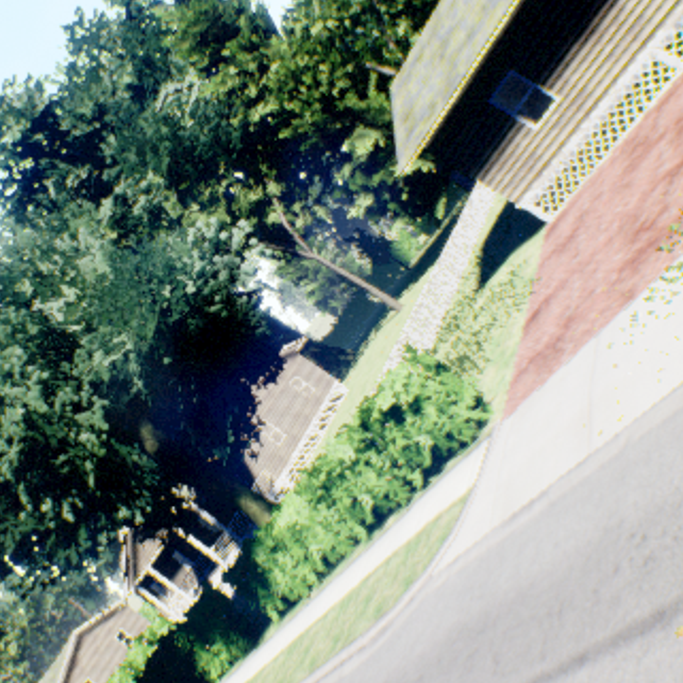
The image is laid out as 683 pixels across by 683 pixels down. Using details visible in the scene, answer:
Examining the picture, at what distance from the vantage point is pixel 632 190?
618 inches

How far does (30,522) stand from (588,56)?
60.1ft

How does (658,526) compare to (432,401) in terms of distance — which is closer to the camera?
(658,526)

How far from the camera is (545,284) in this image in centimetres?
1730

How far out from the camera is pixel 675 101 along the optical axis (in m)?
17.3

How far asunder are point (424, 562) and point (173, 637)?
1346 cm

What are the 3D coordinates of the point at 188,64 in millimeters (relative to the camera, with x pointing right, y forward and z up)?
(-11843, 49949, 21245)

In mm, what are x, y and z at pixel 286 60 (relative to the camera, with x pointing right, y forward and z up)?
(-3657, 42068, 17734)

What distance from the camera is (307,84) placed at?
138 feet

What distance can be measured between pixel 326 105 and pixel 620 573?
4152cm

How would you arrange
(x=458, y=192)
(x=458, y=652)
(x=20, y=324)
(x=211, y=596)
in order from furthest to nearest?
(x=458, y=192) > (x=211, y=596) > (x=20, y=324) > (x=458, y=652)

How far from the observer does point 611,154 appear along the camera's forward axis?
65.0 feet

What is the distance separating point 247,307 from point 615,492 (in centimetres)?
930

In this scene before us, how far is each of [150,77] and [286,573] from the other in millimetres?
45216

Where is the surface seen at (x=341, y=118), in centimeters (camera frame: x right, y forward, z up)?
(-26, 4485, 1480)

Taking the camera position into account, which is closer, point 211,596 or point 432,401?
point 432,401

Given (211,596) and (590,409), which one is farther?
(211,596)

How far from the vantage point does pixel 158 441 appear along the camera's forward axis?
685 inches

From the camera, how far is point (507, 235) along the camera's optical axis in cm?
2735

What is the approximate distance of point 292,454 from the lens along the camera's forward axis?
40.7 meters

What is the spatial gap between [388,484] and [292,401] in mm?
28616

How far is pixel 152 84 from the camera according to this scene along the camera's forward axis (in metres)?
55.9

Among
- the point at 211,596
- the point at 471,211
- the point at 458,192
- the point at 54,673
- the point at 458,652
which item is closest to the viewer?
the point at 458,652
